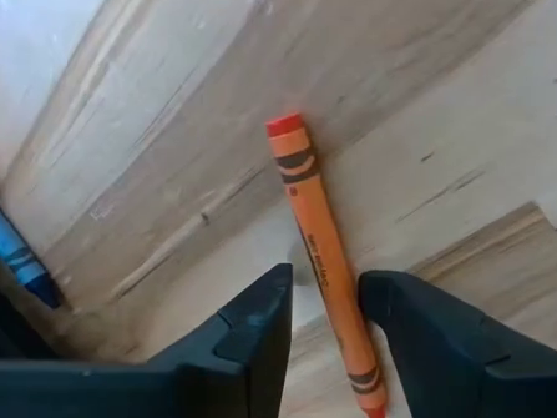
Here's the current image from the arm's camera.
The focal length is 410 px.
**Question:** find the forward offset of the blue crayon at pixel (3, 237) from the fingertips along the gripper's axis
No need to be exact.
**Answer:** 1 in.

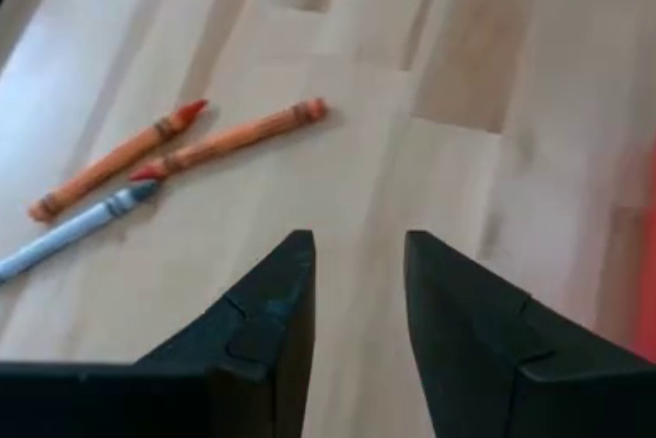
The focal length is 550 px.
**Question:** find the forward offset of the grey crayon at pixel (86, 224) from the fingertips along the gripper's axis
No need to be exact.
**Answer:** 5 in.

